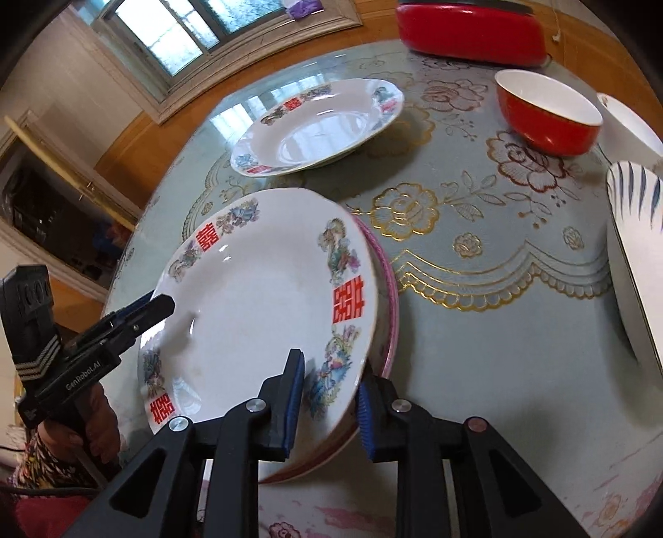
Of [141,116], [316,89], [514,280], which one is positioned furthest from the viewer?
[141,116]

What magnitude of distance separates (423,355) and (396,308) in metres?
0.039

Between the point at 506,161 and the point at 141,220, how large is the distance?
1.918 ft

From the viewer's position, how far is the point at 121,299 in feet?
1.026

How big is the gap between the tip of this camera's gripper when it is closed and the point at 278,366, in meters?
0.039

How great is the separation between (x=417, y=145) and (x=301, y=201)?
0.459ft

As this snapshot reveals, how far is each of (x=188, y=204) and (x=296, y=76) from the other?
420 mm

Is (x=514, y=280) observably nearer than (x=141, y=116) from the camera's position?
Yes

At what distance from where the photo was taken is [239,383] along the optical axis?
0.156 metres

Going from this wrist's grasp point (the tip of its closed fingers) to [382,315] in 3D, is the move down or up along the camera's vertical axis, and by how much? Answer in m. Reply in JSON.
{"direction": "up", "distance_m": 0.024}

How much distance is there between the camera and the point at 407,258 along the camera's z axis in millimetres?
166

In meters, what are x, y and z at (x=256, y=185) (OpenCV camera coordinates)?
(-0.081, -0.119, 0.270)

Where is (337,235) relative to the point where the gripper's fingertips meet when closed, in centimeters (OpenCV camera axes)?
(0.5, -6.7, 1.3)

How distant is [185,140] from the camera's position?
4.415 feet

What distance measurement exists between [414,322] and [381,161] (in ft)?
0.505

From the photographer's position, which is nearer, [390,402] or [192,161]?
[390,402]

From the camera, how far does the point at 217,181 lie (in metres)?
0.318

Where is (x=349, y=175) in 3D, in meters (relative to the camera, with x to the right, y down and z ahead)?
(0.022, -0.105, 0.220)

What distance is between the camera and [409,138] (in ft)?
0.707

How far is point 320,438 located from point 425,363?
2.92 inches

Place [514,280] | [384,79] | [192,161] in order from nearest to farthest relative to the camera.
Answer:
[514,280], [384,79], [192,161]

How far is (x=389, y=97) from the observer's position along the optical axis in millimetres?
203

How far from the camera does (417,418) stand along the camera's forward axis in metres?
0.071

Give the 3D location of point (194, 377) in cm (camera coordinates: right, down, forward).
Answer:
(-10.1, 6.8, 16.8)

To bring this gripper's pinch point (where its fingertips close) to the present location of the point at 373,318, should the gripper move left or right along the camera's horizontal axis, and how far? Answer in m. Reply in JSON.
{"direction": "right", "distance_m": 0.020}

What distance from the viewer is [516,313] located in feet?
0.403

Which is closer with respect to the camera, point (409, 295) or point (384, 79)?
point (409, 295)
